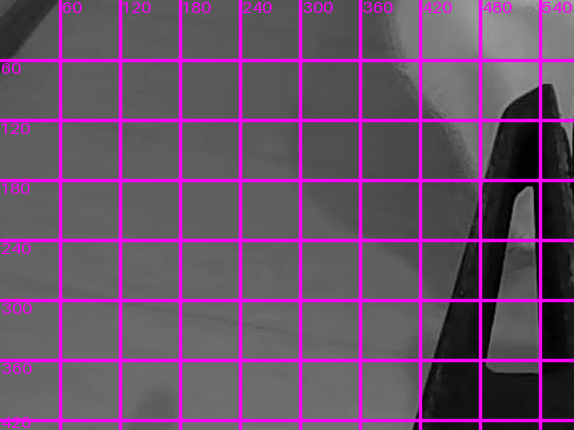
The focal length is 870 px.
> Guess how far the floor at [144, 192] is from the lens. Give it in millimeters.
966 mm
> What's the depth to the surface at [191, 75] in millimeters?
1063 mm
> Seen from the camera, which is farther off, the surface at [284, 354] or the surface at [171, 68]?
The surface at [171, 68]
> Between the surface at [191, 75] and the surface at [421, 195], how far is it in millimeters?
327 mm
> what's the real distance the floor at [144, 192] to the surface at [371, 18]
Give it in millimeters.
356 mm
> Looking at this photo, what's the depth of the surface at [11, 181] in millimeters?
1001 mm
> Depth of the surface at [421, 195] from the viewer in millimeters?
908 mm
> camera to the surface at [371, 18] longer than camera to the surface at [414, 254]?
Yes
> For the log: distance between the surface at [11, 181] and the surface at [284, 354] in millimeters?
370 mm
